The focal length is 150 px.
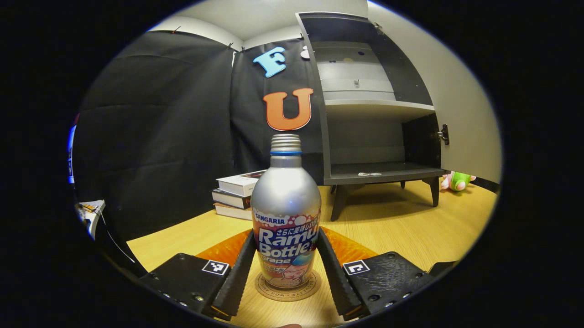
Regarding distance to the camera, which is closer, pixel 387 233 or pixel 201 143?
pixel 387 233

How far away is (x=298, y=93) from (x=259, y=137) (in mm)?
358

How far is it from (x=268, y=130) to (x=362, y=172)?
579mm

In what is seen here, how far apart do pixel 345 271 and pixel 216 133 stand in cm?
85.2

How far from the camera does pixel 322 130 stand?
289 millimetres

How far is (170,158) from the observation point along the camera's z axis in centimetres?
52.6

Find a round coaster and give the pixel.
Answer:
(287, 291)

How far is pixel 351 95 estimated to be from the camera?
0.480m

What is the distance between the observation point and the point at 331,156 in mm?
525

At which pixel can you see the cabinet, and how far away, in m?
[379, 172], 0.309 m

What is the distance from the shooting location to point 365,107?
279mm

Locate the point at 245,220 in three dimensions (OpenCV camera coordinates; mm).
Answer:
(-126, 170, 362)

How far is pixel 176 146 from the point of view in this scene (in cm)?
54.7

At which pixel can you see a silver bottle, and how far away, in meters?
(284,214), 0.094 meters

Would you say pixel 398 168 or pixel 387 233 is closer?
pixel 387 233

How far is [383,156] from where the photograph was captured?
465 mm

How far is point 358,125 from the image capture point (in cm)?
46.9

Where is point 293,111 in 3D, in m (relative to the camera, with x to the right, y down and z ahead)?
(0.014, -0.323, 0.720)

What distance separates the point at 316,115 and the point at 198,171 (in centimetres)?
69.2
